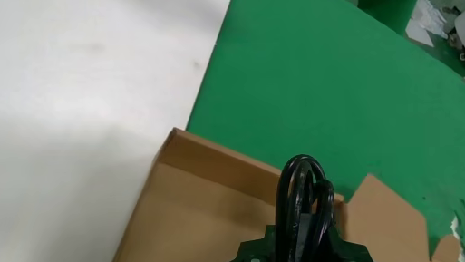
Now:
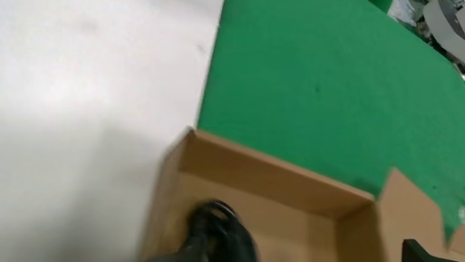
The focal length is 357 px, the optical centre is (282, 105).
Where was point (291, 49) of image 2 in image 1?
[285, 65]
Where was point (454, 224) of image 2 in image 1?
[441, 234]
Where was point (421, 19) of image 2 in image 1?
[453, 31]
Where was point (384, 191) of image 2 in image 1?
[355, 194]
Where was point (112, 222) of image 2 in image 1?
[104, 209]
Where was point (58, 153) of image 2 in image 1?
[64, 152]
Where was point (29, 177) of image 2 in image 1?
[40, 169]
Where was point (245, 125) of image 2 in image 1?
[231, 133]
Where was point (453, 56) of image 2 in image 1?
out of view
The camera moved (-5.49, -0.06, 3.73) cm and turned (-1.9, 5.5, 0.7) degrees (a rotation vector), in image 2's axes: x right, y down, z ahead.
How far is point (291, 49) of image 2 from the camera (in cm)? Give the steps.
Same point in image 1: (285, 65)
Lens distortion: small
With the camera's turn undone = (285, 65) rotated by (1.9, -5.5, -0.7) degrees = (250, 53)
Shift in x = 250 - 291 = -41 px
Pixels from centre = 250 - 282 = -32 px
Depth = (focal length * move right - pixels from centre * move ahead) / shift = (357 * (-5.49) - (-32) * 3.73) / (-41) = (-1959.93 - (-119.36)) / (-41) = -1840.57 / (-41) = 44.9 cm
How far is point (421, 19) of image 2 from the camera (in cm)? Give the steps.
Same point in image 1: (453, 31)
Lens distortion: small
With the camera's turn undone = (453, 31) rotated by (1.9, -5.5, -0.7) degrees = (413, 20)
Shift in x = 413 - 421 = -8 px, too small to triangulate
Estimated depth: about 313.0 cm
